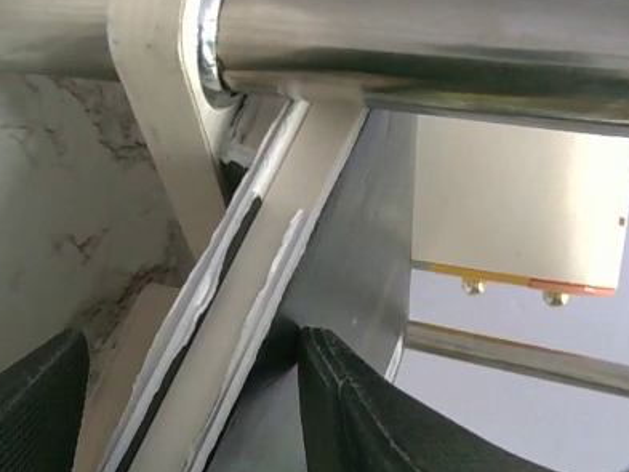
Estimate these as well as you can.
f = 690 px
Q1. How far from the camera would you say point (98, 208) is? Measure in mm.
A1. Close to 232 mm.

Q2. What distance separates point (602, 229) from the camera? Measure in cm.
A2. About 59.9 cm.

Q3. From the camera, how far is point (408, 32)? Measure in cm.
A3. Around 12.8 cm.

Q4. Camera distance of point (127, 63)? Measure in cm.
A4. Depth: 13.0 cm.

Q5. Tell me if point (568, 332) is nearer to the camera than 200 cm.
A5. yes

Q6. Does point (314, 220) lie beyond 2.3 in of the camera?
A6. yes

